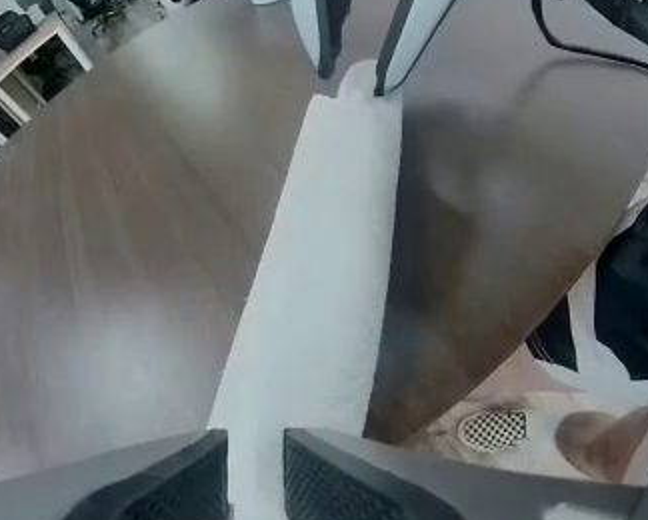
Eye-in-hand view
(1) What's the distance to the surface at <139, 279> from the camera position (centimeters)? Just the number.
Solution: 19.8
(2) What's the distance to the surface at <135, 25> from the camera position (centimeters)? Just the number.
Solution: 287.2
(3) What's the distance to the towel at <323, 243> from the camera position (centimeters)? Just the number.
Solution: 15.3
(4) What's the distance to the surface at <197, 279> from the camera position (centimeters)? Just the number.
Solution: 19.2
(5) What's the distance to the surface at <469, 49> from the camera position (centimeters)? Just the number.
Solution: 27.9
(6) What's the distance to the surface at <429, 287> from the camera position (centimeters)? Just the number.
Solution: 17.3
